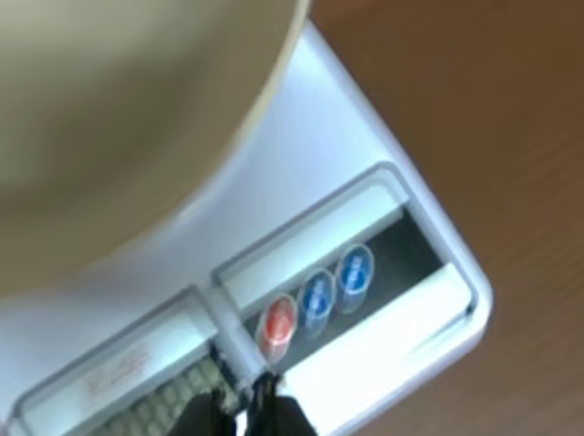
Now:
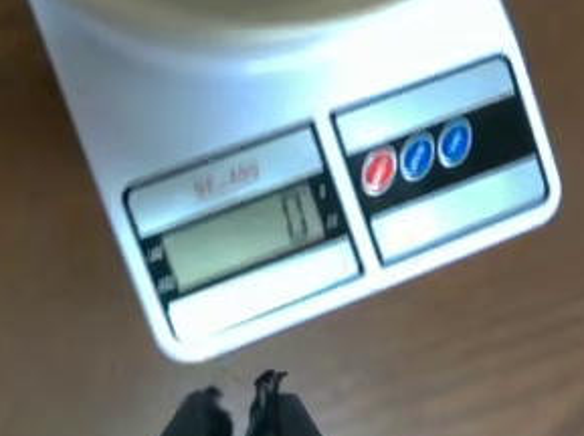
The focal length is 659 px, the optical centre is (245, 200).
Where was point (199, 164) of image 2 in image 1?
[85, 358]
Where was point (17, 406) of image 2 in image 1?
out of view
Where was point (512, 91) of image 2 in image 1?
[408, 202]
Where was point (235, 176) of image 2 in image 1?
[126, 363]
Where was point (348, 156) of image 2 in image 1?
[243, 314]
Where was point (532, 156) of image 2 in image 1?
[448, 267]
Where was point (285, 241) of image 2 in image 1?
hidden
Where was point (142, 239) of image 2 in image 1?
out of view
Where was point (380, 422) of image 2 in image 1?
out of view
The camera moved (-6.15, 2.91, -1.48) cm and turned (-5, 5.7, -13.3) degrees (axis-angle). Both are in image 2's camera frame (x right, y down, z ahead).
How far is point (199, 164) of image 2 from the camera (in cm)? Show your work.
In image 1: (85, 358)
Lens distortion: small
With the camera's turn undone = (85, 358) rotated by (5, -5.7, 13.3) degrees = (-9, 254)
Disparity in x = -9 - 199 = -208 px
Pixels from centre = -9 - 245 = -254 px
Depth = (focal length * move right - pixels from centre * move ahead) / disparity = (659 * (-6.15) - (-254) * (-1.48)) / (-208) = (-4052.85 - 375.92) / (-208) = -4428.77 / (-208) = 21.3 cm
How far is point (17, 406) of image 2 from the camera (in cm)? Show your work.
In image 1: out of view, so can't triangulate
Depth by eye ~ 22.2 cm
